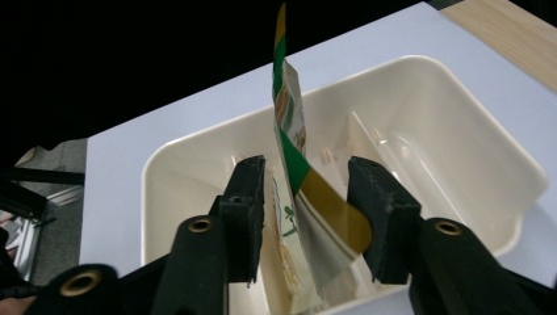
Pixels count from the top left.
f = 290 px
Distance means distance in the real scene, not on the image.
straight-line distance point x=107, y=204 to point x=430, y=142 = 344 millimeters
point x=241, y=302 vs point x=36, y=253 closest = point x=241, y=302
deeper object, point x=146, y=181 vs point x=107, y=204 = point x=107, y=204
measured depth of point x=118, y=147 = 367 millimeters
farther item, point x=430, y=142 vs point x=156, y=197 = point x=430, y=142
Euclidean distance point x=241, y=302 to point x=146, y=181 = 125 millimeters
